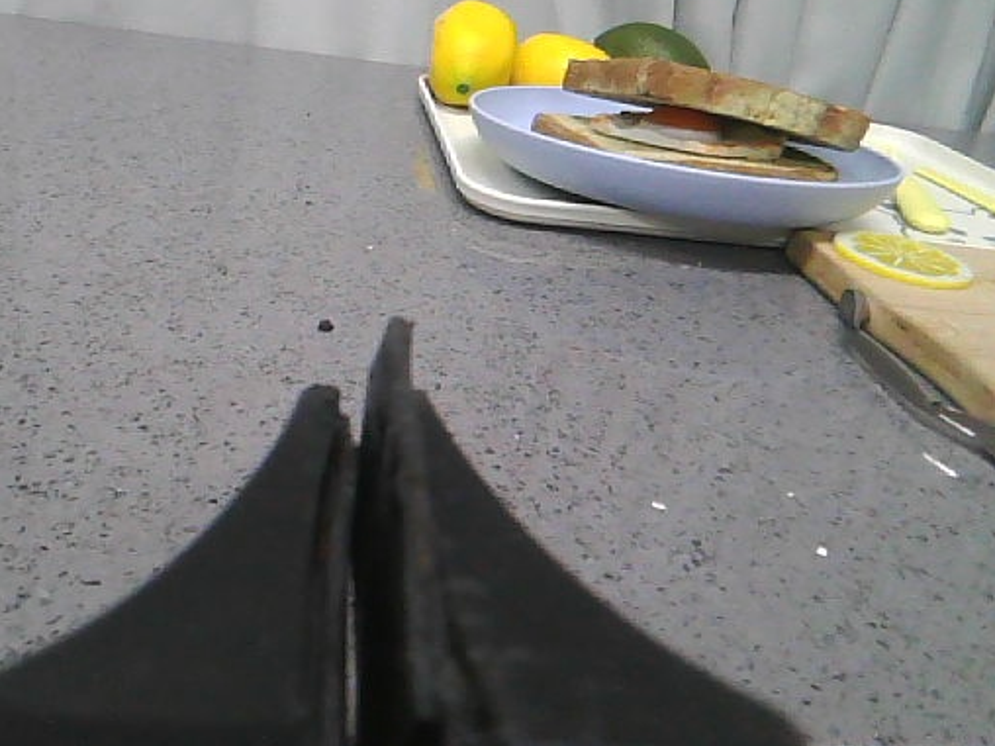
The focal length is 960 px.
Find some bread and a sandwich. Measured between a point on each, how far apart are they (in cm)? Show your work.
Bread: at (809, 120), depth ≈ 47.7 cm
Sandwich: at (710, 120), depth ≈ 49.6 cm
Difference in the image plane ≈ 4.2 cm
Depth difference = 49.6 - 47.7 = 1.9 cm
Total distance = sqrt(difference in the image plane^2 + depth difference^2) = sqrt(4.2^2 + 1.9^2) = 4.6 cm
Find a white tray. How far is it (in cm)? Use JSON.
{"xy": [557, 208], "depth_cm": 45.6}
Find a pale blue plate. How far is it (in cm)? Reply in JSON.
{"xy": [643, 185], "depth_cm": 43.0}
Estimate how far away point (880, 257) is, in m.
0.425
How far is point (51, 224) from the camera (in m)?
0.397
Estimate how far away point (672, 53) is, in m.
0.650
